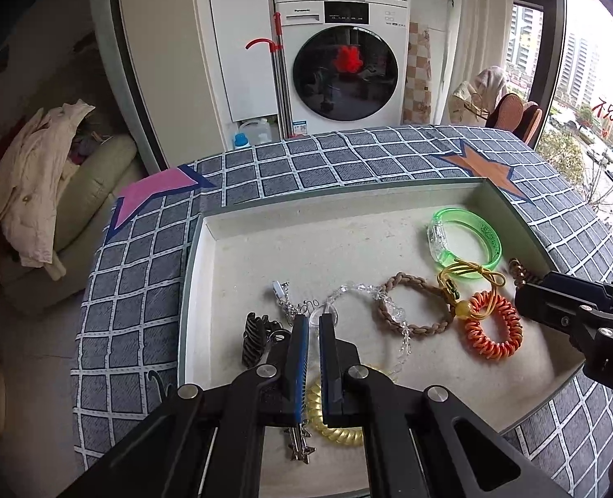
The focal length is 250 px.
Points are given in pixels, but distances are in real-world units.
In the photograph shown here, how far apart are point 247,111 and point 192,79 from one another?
451 millimetres

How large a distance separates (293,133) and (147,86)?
2.415ft

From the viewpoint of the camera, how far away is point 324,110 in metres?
1.124

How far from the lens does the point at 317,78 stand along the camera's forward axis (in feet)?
3.258

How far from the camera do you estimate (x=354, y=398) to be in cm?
6.8

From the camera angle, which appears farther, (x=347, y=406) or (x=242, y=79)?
(x=242, y=79)

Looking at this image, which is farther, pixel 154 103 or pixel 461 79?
pixel 461 79

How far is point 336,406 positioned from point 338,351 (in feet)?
0.086

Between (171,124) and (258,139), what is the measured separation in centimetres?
53.3

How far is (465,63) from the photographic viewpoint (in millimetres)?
790

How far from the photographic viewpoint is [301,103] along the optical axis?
1.085 meters

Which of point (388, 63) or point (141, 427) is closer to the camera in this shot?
point (141, 427)

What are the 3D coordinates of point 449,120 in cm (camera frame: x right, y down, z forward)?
(62.7, -57.7, 89.2)

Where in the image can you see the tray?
(206,239)

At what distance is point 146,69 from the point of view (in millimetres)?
611

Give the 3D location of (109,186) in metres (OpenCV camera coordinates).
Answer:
(-0.696, -0.227, 0.679)

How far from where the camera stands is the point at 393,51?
90.6cm

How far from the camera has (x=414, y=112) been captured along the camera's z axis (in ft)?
3.957
